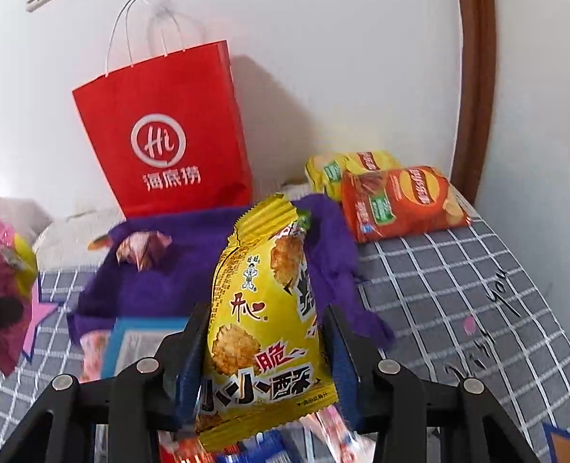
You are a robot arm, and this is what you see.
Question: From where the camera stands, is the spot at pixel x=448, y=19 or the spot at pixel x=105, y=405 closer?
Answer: spot at pixel x=105, y=405

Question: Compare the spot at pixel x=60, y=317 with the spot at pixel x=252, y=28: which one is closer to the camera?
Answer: spot at pixel x=60, y=317

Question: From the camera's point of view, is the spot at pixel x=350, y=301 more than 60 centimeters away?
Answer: No

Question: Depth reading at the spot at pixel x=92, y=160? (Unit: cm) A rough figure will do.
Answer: 49

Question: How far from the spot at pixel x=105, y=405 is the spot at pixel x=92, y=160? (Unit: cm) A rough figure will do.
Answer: 58

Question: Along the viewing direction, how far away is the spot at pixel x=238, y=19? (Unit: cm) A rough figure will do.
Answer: 38

